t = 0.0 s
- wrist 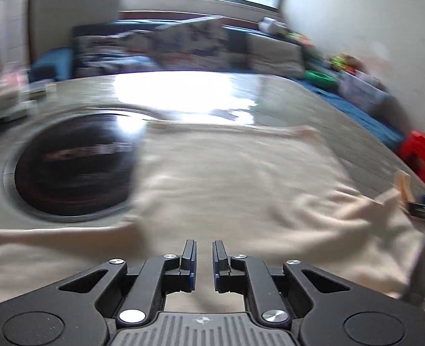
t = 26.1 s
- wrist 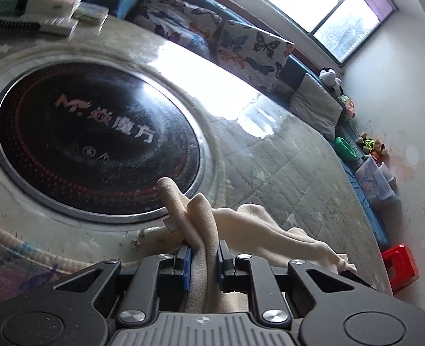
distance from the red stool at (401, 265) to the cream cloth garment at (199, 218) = 183 cm.
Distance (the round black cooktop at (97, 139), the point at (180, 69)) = 25 cm.
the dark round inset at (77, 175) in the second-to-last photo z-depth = 25 cm.
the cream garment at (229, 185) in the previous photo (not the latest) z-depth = 27 cm.
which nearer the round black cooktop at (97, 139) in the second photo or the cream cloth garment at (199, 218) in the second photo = The cream cloth garment.
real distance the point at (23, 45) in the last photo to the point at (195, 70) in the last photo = 31 cm.
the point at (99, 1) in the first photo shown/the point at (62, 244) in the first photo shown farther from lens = The point at (99, 1) in the first photo shown.
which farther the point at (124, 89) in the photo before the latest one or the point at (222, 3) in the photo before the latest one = The point at (222, 3) in the photo before the latest one.
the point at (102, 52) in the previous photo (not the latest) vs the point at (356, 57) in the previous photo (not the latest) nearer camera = The point at (102, 52) in the previous photo (not the latest).
